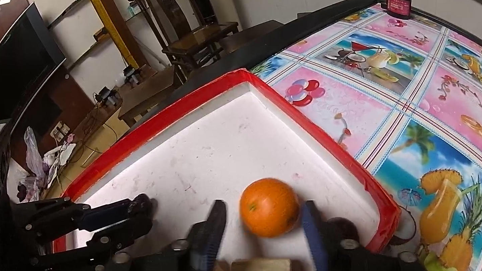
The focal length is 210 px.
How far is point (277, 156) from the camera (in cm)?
16.9
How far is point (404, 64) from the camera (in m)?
0.21
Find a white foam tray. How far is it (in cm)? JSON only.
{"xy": [190, 153], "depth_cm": 19.1}
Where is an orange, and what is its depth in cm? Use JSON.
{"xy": [269, 212], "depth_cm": 10.9}
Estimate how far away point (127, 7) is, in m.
1.13
